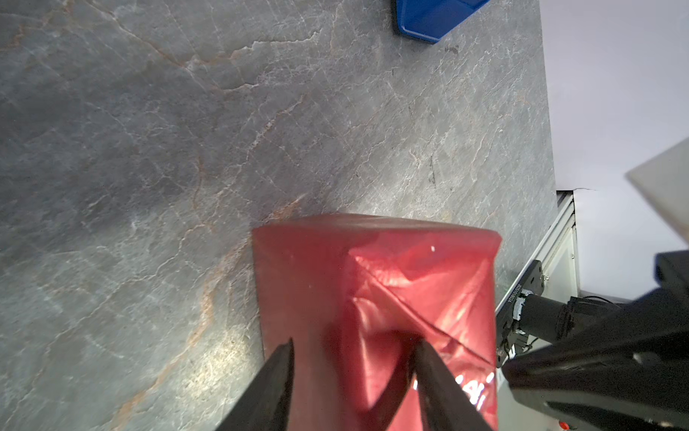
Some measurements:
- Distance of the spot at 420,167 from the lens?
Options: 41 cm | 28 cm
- 28 cm
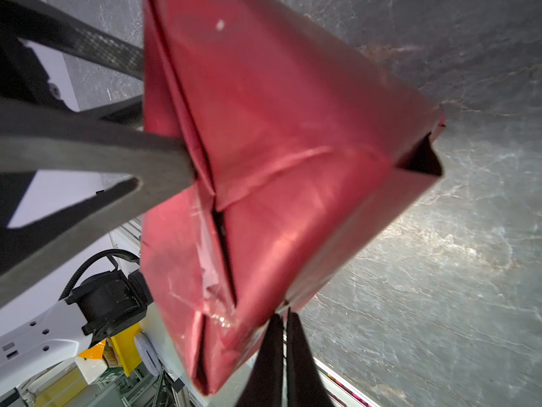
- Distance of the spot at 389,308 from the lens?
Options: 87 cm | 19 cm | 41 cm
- 19 cm
